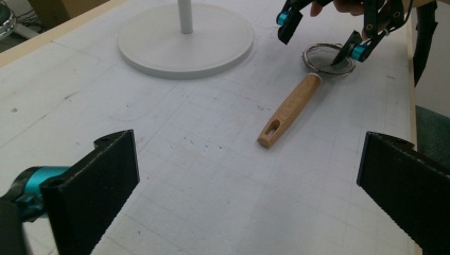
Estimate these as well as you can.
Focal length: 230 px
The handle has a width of 1 in.
